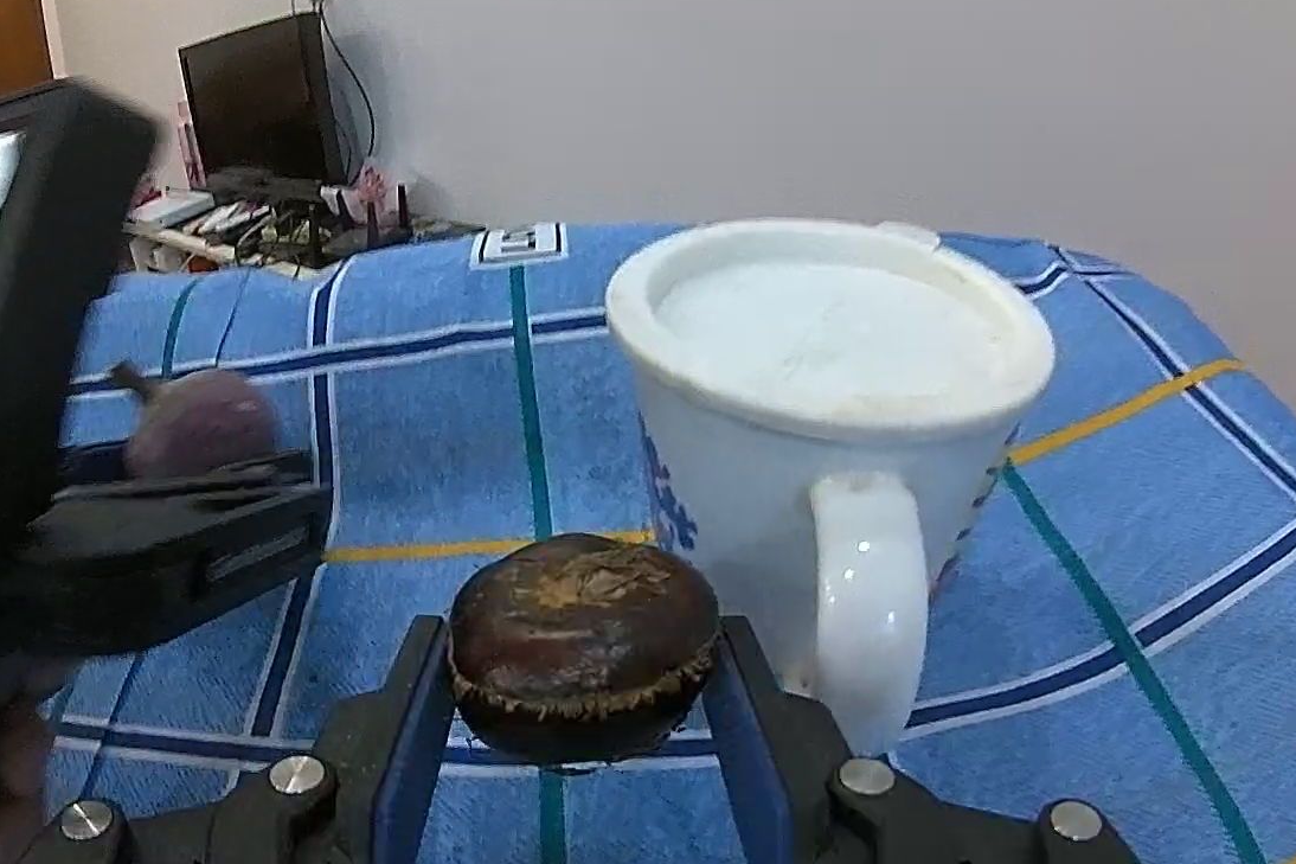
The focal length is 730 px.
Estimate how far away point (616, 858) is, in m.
0.142
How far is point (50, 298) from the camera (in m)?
0.092
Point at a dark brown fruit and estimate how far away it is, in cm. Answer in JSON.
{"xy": [582, 650], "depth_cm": 9.8}
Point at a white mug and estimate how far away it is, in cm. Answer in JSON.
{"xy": [839, 388], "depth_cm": 12.4}
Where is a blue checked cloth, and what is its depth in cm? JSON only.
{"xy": [1188, 628], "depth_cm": 14.0}
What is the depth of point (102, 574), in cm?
9.5
